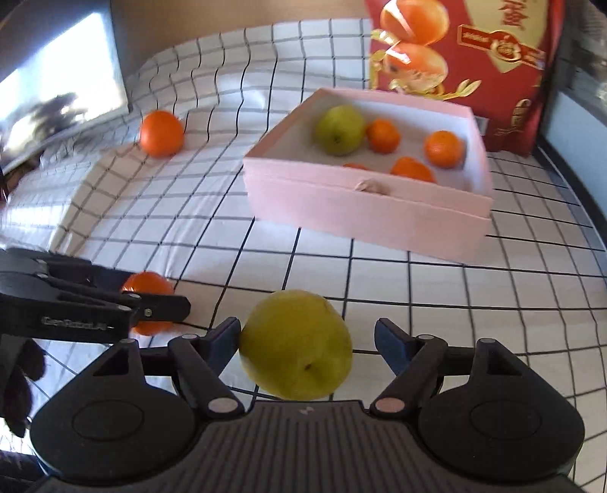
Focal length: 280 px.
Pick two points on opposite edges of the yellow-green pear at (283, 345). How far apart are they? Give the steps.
True size ≈ 5.0 cm
Opposite edges: (239, 345), (352, 345)
Size in the image = 352 - 239 = 113 px
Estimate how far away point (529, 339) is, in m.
0.157
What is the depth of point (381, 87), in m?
0.336
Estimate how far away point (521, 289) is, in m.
0.185
